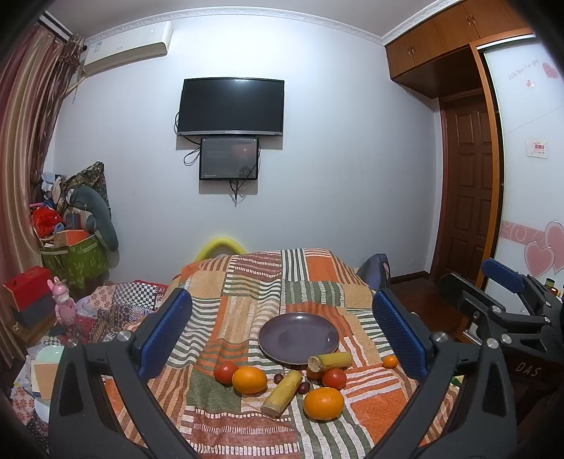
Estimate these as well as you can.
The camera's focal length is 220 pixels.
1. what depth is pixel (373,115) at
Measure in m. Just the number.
1.548
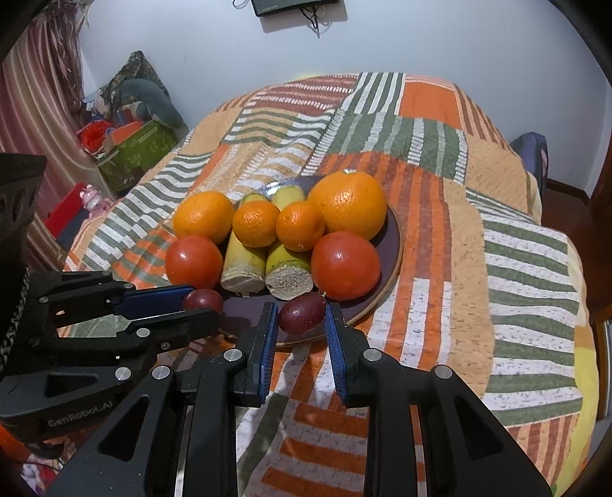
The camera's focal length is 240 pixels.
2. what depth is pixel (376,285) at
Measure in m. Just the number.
0.154
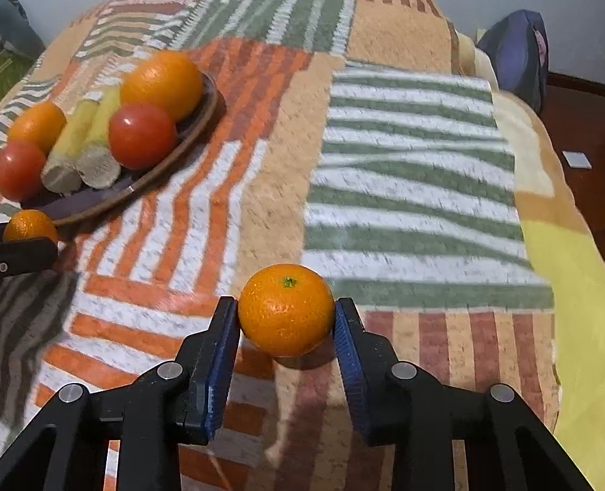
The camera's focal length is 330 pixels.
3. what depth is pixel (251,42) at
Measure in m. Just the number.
0.301
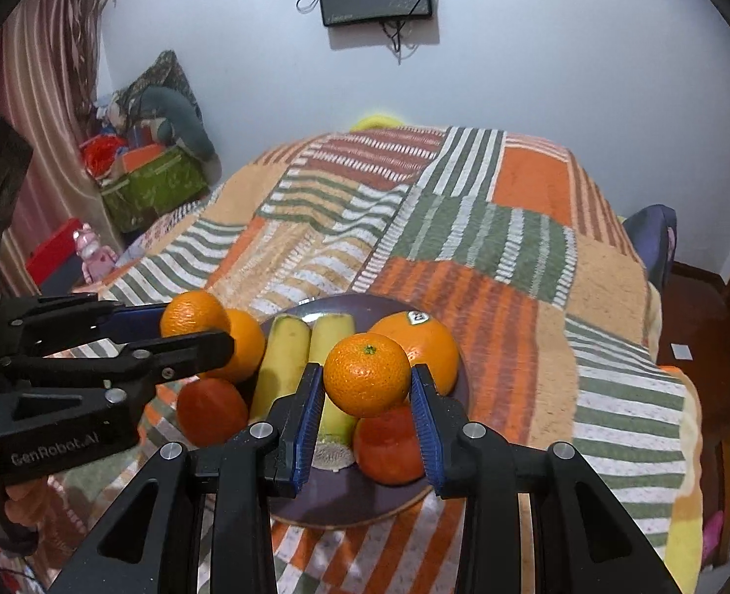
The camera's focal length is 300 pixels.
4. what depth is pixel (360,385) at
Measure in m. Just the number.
0.103
